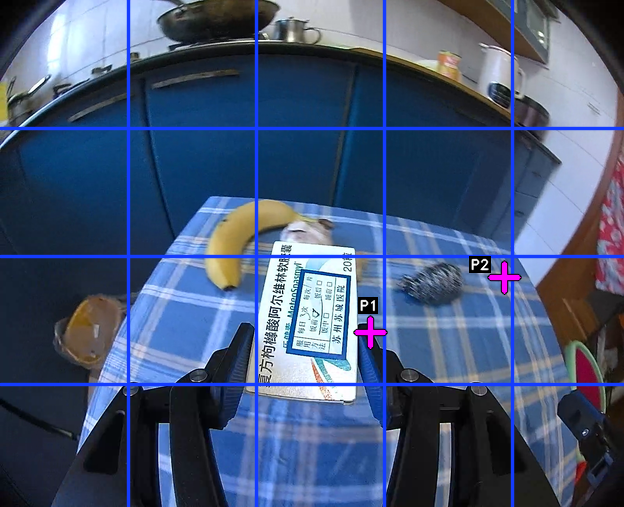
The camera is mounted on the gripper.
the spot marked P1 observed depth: 11.0 cm
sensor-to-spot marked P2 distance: 27.4 cm
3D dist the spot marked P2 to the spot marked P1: 31.6 cm
